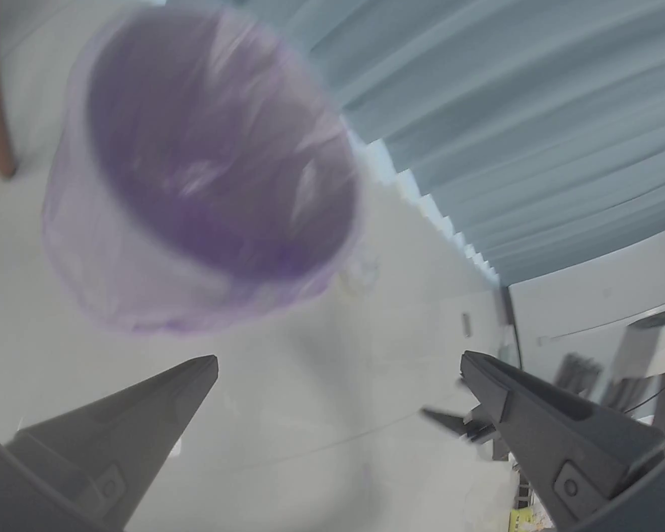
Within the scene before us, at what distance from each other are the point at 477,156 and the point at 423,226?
0.371 meters

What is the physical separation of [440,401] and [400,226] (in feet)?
2.045

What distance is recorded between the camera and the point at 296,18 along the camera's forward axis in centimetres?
36.0

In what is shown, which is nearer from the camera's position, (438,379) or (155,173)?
(155,173)

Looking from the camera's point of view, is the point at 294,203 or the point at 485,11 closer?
the point at 294,203

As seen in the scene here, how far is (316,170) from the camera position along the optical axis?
222 mm

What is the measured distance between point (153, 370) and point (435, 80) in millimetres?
772

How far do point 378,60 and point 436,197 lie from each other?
2.181ft

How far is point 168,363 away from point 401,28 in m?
0.704

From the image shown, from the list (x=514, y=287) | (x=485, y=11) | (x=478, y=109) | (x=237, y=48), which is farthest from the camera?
(x=514, y=287)

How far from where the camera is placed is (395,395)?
2.031 ft

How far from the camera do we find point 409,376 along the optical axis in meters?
0.690

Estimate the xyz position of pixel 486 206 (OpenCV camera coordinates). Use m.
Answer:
(0.692, -0.251, 1.035)

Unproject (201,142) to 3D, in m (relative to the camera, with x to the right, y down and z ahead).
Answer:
(-0.130, -0.117, 0.219)

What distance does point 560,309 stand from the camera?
1.843 metres

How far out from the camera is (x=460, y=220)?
1.150 metres

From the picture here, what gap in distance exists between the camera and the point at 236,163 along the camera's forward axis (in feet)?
0.781

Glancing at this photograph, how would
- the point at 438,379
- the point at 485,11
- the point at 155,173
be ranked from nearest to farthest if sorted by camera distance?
the point at 155,173, the point at 485,11, the point at 438,379

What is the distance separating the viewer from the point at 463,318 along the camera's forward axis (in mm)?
1196

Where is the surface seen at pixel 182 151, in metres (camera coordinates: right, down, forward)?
(-0.150, -0.109, 0.218)

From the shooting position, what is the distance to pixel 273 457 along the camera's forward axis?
0.346 meters

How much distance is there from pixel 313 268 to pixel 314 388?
0.350 meters

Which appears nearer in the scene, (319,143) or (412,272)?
(319,143)
